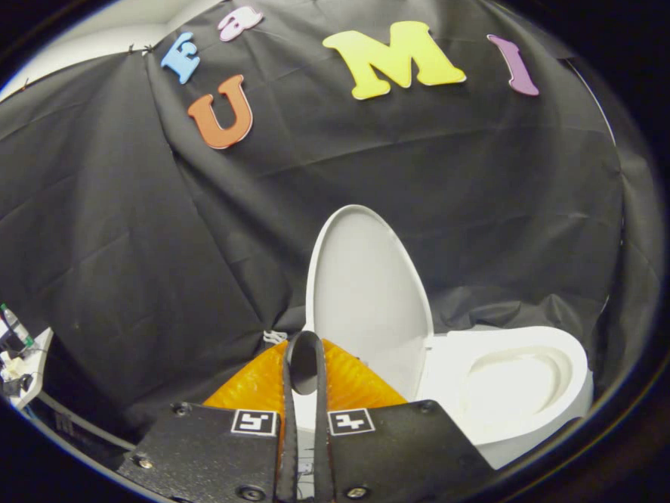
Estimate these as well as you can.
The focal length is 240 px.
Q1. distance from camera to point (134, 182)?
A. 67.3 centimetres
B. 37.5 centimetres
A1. A

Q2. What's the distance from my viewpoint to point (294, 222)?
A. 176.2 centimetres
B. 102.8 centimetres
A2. B

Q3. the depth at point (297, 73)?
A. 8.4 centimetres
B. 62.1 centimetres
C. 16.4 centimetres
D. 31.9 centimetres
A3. B

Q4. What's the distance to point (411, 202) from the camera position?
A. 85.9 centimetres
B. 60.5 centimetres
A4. A

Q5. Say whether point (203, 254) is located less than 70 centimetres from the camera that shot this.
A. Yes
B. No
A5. B

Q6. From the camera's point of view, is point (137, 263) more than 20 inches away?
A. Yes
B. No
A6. A

